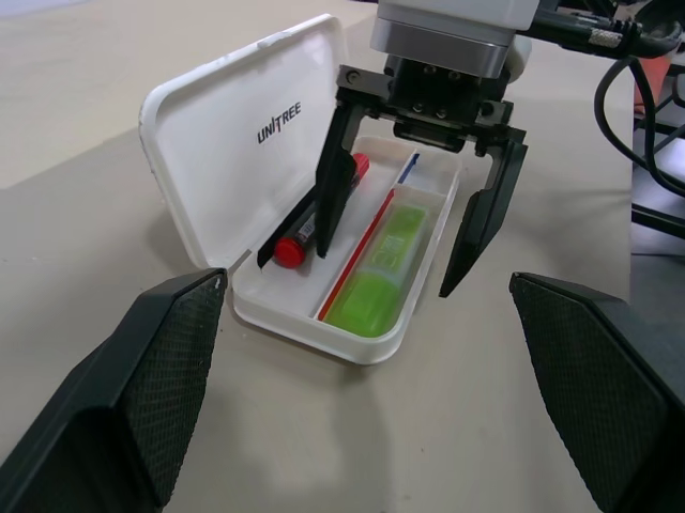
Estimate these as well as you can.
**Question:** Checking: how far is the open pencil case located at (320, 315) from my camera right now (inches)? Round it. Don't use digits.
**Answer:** eight inches

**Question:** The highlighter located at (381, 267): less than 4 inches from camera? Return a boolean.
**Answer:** false

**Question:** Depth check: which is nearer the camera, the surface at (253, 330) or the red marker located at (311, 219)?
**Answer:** the surface at (253, 330)

